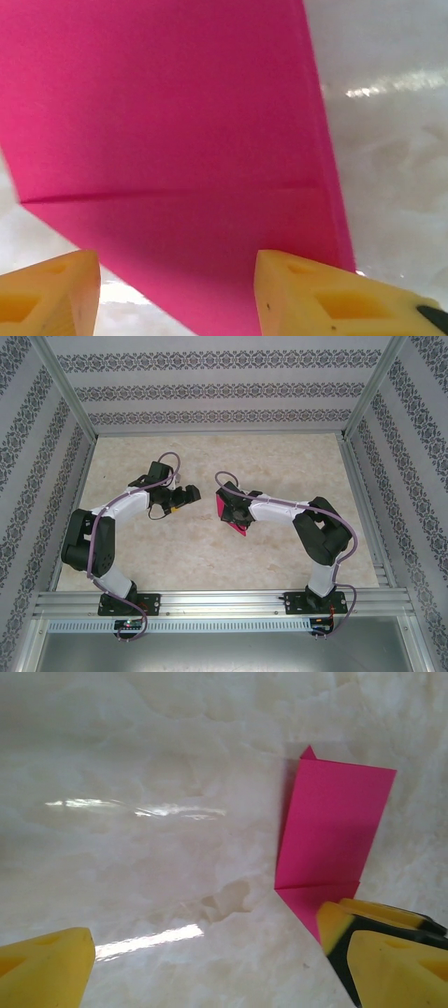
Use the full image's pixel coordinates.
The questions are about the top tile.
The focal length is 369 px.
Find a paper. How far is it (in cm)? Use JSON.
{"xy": [158, 88], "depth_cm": 10.0}
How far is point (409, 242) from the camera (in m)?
0.094
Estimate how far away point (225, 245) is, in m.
0.103
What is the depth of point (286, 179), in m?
0.096
